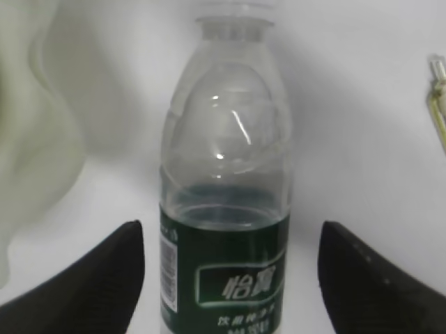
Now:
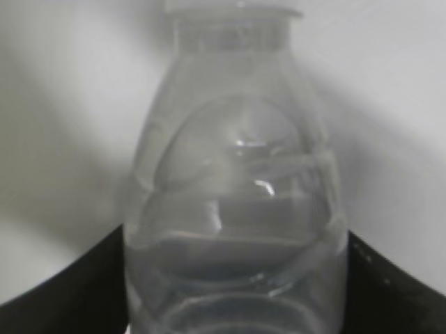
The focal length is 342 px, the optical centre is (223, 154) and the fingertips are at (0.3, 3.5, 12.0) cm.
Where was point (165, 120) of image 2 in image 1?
[191, 76]
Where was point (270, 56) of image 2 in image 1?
[253, 45]
